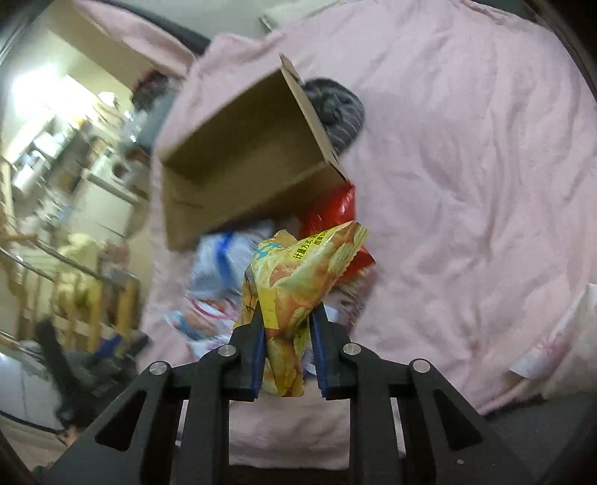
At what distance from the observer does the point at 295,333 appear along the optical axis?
100mm

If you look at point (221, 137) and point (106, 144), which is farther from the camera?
point (106, 144)

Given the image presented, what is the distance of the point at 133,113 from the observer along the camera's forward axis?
2.664 ft

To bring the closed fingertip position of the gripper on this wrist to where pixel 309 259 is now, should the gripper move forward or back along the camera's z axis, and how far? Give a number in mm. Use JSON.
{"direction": "back", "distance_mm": 21}

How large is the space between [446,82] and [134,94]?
128.0 cm

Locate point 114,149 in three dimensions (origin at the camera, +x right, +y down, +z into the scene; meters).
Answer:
(-2.273, -1.287, 2.147)

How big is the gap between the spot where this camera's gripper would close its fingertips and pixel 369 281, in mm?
128

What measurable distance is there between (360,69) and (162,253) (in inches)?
24.39

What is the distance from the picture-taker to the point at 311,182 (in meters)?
0.24

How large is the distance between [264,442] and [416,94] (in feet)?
1.74

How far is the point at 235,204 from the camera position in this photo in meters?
0.39

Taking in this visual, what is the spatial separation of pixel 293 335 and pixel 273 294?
2.1 centimetres

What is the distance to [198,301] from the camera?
0.27m

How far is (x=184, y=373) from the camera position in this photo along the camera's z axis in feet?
0.22

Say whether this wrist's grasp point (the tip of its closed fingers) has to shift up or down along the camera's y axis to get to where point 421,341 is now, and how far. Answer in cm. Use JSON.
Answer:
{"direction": "down", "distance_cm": 4.6}

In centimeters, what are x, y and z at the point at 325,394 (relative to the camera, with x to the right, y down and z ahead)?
(1.2, 4.8, 6.4)

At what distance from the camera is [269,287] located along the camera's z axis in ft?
0.35

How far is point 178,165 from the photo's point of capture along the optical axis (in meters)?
0.39

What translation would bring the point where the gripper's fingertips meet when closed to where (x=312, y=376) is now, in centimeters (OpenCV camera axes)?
(2.2, 9.5, 8.0)

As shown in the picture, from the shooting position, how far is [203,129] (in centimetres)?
32.4

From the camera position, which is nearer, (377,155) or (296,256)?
(296,256)

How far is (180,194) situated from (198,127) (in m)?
0.13

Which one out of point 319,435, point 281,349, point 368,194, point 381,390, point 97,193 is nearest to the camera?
point 381,390

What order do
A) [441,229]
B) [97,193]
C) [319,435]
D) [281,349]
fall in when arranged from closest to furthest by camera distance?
[281,349], [319,435], [441,229], [97,193]

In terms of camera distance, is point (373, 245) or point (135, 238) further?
point (135, 238)

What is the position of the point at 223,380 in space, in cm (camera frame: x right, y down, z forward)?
(-2.2, 4.4, 6.5)

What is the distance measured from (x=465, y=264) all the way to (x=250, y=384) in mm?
216
